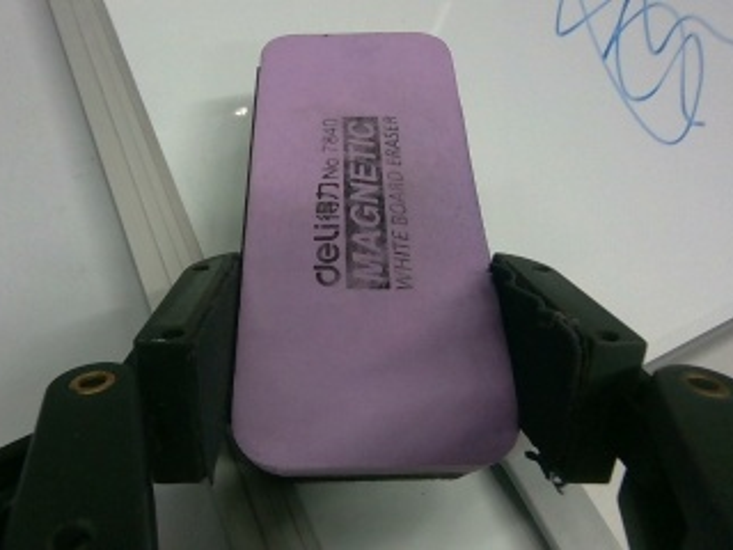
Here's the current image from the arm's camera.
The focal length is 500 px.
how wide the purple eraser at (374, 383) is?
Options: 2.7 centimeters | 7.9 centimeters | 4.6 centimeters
4.6 centimeters
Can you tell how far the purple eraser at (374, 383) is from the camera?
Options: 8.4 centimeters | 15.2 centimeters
8.4 centimeters
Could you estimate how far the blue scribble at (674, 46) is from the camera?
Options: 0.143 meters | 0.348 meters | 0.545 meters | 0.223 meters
0.223 meters
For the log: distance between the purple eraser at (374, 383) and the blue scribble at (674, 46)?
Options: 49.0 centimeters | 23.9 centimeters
23.9 centimeters
